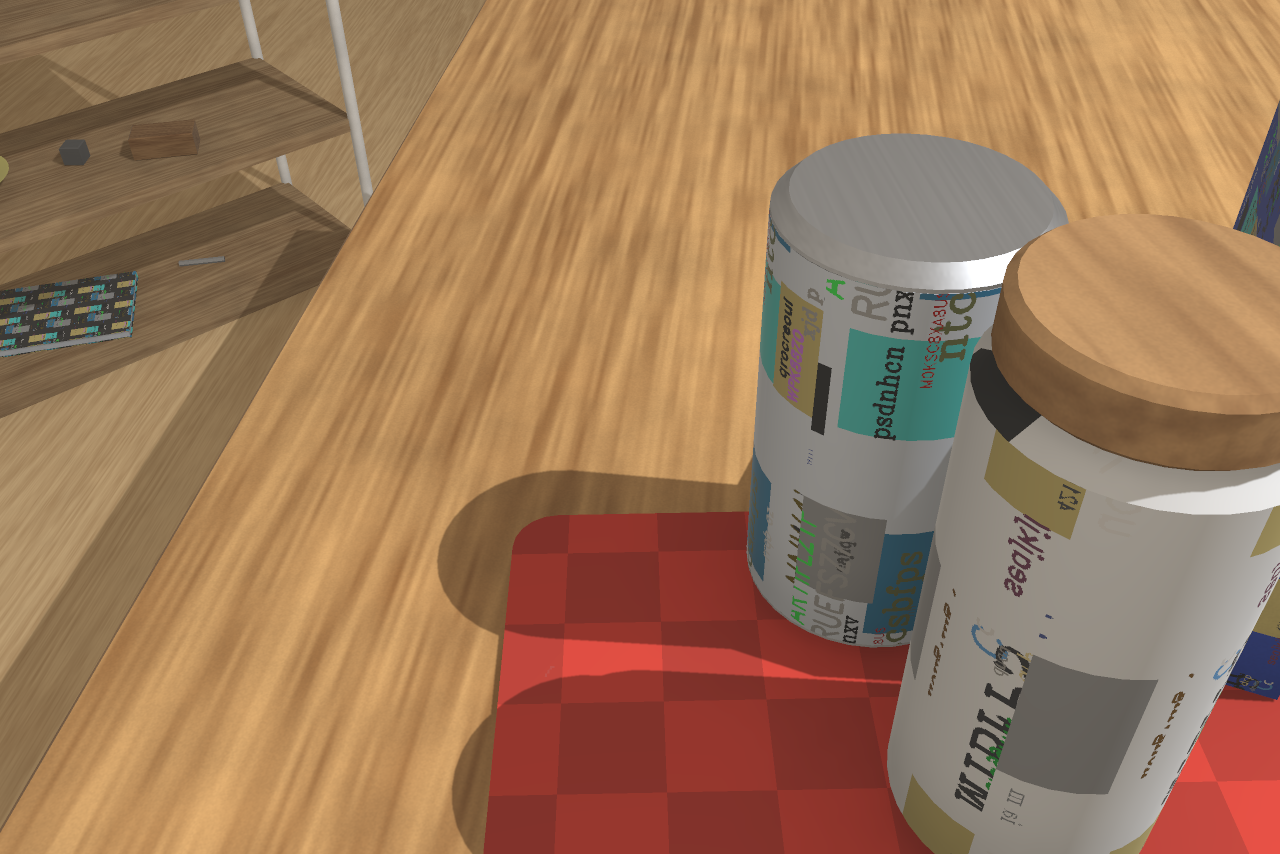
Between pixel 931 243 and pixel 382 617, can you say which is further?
pixel 382 617

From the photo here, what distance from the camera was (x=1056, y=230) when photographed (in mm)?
204

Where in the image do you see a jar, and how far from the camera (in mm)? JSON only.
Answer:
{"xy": [1094, 538], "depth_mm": 188}

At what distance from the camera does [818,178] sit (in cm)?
26.5

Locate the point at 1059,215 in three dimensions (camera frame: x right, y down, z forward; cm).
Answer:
(9.2, -4.6, 25.4)

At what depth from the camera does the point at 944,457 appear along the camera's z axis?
10.54 inches

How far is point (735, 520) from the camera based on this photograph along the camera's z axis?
354 mm

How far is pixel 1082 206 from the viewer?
1.638ft

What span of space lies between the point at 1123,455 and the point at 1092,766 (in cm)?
7.5

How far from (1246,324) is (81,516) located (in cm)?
135.6

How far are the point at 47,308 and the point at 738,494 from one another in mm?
1494

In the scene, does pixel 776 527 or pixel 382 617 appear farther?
pixel 382 617

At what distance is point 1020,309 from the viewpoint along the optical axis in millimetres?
188

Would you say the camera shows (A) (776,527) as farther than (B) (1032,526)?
Yes

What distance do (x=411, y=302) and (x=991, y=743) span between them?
11.53 inches

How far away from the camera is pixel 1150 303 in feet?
0.613

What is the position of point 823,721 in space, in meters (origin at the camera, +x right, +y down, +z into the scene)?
(0.047, 0.075, 0.298)

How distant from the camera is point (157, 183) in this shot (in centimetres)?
144.6
